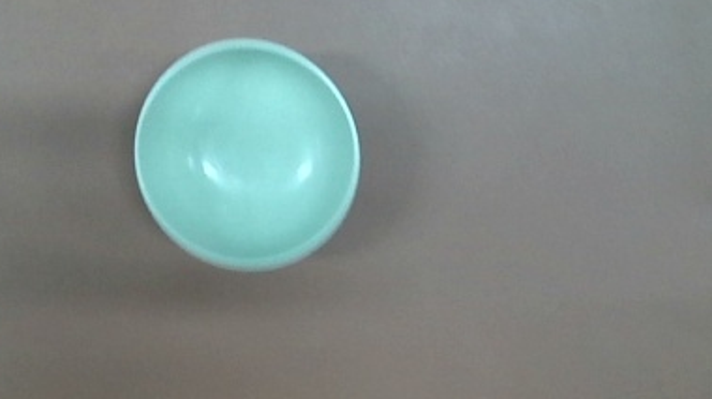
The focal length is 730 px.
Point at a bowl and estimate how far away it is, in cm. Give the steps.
Location: (246, 133)
Edges: (247, 40), (247, 270)
Apparent size = 270 − 40 = 230 px
Actual size ≈ 14.4 cm
Depth = focal length × actual size / apparent size = 730 × 14.4 / 230 = 45.7 cm
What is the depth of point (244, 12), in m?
0.458
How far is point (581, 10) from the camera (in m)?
0.447
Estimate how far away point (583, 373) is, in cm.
52.2
